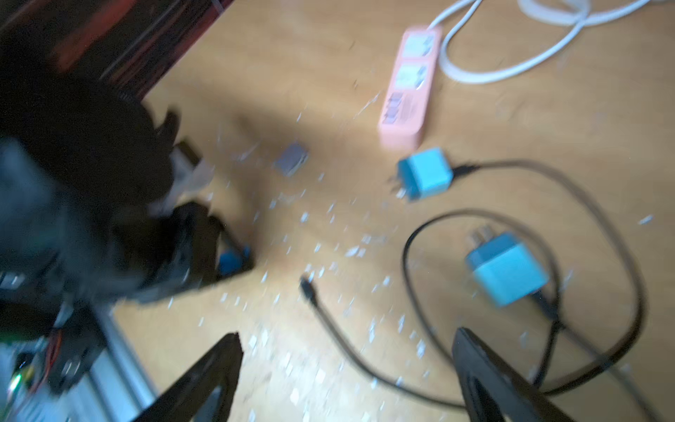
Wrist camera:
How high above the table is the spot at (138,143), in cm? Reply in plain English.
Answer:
Its height is 19.6 centimeters.
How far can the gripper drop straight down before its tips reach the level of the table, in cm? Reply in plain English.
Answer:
The drop is 14.3 centimeters.
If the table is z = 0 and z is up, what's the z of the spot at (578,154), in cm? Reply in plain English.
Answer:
Its height is 0.0 centimeters.
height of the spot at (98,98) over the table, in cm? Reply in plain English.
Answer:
It's 21.0 centimeters up.
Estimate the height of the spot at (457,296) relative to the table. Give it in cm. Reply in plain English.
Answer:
Its height is 0.0 centimeters.
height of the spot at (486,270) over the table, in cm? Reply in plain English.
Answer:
It's 2.5 centimeters up.
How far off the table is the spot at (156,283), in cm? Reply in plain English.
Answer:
It's 10.3 centimeters up.
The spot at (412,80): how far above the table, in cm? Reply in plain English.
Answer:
It's 3.0 centimeters up.
